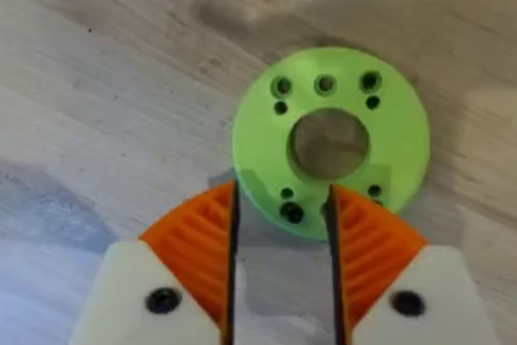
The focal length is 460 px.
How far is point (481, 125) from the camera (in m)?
0.214
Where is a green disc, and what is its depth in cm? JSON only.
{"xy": [329, 78], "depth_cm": 20.1}
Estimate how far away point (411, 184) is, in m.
0.211
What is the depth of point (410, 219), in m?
0.229
